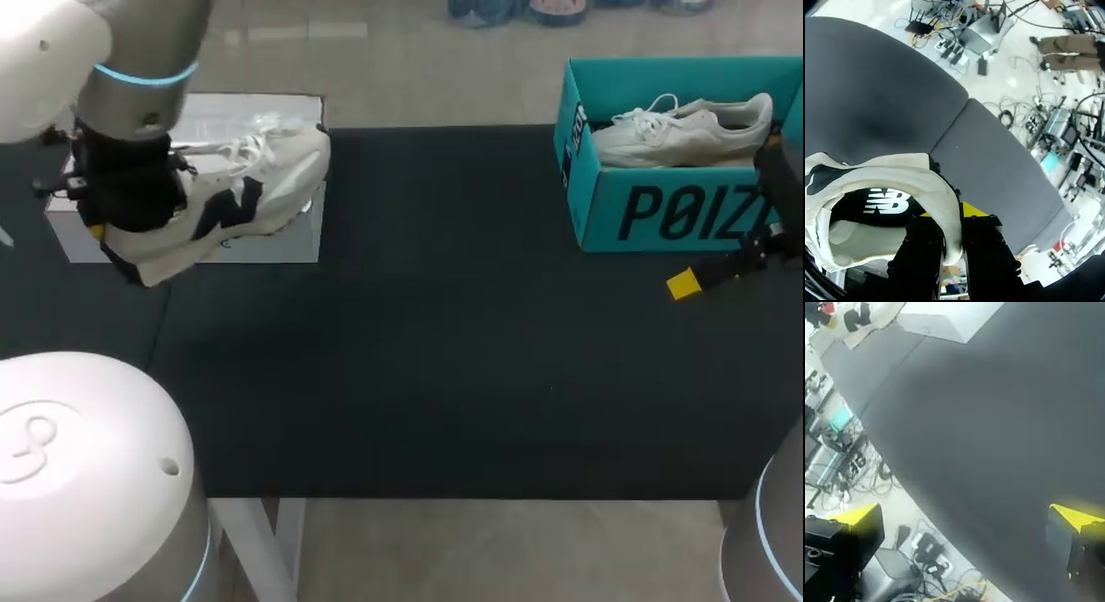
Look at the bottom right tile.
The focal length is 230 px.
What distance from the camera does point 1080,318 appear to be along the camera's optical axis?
40.8 cm

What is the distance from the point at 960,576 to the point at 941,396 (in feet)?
2.772

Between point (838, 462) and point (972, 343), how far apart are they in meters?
1.797

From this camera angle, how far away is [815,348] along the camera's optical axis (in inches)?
74.62

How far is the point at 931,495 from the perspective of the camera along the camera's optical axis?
439 millimetres

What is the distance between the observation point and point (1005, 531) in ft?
1.119

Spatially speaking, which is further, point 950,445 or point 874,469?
point 874,469

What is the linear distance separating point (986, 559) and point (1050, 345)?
43.9 cm

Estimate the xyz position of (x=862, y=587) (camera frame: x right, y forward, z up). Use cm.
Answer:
(-47.9, 97.2, -70.9)

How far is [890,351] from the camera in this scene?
0.787 meters

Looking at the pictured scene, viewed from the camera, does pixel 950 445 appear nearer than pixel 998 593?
Yes

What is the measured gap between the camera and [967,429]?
0.456 m

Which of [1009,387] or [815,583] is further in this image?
[1009,387]

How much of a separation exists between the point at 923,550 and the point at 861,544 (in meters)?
1.118

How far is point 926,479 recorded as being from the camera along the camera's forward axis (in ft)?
1.509

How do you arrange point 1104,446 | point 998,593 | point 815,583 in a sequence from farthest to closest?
1. point 998,593
2. point 1104,446
3. point 815,583

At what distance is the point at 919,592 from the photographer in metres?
0.999

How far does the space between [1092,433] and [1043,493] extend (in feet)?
0.409

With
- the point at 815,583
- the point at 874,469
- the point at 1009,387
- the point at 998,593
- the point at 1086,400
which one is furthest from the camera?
the point at 874,469

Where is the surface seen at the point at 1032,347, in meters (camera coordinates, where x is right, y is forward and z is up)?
(0.170, 0.448, 0.228)

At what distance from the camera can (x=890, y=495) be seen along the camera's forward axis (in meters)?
1.564

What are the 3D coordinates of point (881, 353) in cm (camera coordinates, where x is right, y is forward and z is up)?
(-29.5, 82.0, 38.0)

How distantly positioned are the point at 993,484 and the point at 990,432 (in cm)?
10.2
